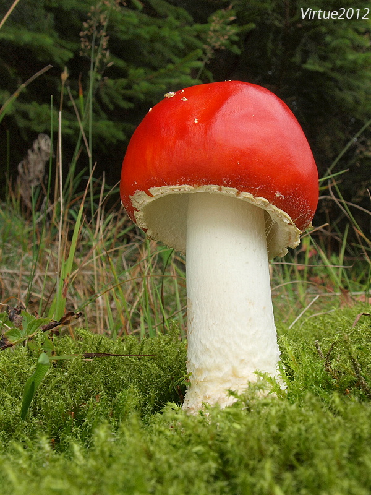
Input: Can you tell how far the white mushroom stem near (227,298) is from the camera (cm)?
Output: 25.6 cm
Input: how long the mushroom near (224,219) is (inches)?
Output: 5.7 in
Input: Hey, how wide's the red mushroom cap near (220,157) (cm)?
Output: 8.2 cm
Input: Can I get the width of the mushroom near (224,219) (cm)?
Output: 8.2 cm
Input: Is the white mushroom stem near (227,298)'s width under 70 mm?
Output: Yes
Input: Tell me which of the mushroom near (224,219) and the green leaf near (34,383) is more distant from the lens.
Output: The mushroom
